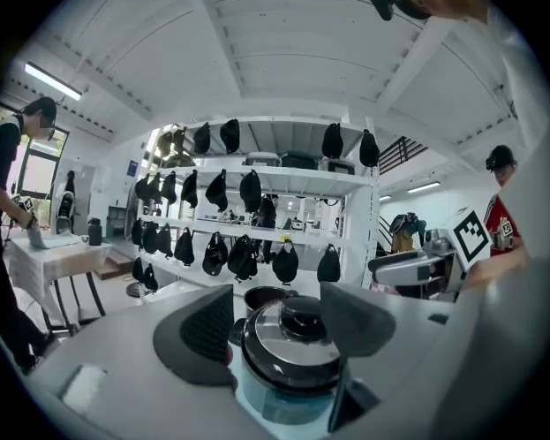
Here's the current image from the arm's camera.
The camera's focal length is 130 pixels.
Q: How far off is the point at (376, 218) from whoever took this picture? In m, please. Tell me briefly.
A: 0.750 m or so.
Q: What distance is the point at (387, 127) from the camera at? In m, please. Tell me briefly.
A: 1.302 m from the camera.
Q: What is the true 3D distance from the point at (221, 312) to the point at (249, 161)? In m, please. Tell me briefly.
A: I'd say 1.145 m.
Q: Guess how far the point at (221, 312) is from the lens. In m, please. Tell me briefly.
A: Roughly 0.072 m.
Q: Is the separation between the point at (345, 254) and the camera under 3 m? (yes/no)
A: Yes
